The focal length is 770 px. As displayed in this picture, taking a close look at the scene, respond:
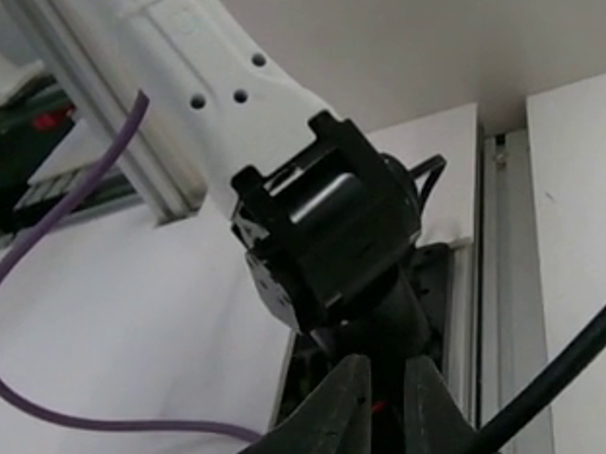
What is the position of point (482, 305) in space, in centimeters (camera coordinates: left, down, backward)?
(-11.4, 5.0, -47.2)

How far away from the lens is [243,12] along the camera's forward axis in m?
0.642

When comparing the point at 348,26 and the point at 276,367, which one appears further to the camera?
the point at 348,26

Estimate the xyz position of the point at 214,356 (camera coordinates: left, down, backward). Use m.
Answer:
(0.060, 0.090, -0.541)

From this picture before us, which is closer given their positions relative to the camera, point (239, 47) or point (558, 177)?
point (239, 47)

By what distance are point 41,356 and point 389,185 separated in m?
0.402

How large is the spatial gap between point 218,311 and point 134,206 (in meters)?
0.265

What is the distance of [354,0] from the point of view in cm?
61.4

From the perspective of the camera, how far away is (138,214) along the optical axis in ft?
2.612

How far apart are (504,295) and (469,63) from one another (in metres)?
0.239

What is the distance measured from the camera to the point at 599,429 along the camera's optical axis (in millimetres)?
347

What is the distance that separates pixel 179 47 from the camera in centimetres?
36.6

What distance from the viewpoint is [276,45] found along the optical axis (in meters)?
0.657

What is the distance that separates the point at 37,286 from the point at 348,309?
46.6cm

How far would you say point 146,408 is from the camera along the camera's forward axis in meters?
0.528

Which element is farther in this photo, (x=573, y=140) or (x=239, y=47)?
(x=573, y=140)

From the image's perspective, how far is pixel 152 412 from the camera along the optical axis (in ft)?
1.711

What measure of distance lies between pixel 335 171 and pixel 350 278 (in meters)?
0.051

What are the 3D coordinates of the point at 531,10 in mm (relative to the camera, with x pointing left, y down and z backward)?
(-179, -171, -591)

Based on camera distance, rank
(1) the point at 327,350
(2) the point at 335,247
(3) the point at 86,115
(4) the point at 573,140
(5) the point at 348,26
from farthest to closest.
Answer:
(3) the point at 86,115, (5) the point at 348,26, (4) the point at 573,140, (1) the point at 327,350, (2) the point at 335,247

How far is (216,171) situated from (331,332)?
105 mm

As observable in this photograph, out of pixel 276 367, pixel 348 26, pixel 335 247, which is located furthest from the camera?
pixel 348 26

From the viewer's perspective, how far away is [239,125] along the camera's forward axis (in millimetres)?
362
